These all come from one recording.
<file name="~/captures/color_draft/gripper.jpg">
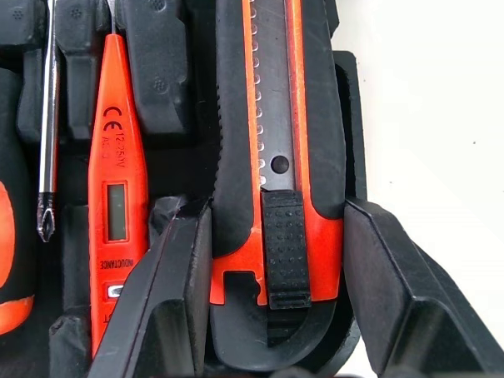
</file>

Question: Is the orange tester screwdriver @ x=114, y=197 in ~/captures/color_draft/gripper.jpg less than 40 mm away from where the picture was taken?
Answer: nope

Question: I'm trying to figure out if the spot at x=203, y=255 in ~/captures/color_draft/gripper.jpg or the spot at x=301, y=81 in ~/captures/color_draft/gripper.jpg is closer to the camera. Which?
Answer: the spot at x=203, y=255 in ~/captures/color_draft/gripper.jpg

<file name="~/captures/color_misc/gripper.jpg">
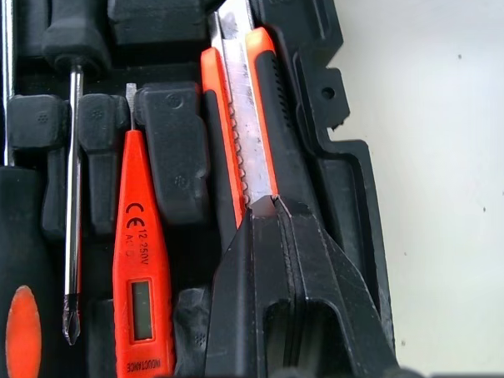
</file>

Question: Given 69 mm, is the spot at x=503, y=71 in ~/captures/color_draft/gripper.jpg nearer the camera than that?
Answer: nope

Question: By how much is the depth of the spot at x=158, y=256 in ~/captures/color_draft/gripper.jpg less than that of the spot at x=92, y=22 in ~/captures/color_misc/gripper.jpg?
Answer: 46 mm

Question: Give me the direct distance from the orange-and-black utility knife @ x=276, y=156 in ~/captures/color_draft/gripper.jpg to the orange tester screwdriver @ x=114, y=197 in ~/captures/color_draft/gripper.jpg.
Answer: 50 mm

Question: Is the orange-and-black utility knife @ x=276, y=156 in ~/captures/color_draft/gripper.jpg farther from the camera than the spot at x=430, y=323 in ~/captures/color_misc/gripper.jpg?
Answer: nope

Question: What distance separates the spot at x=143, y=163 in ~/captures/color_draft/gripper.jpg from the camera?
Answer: 103 mm

